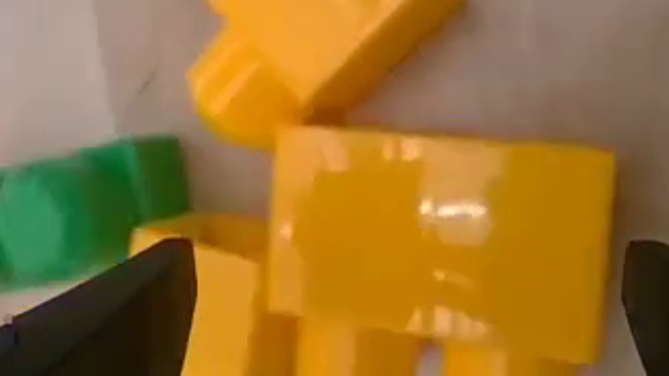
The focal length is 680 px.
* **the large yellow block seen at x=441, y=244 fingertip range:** 0.014 meters
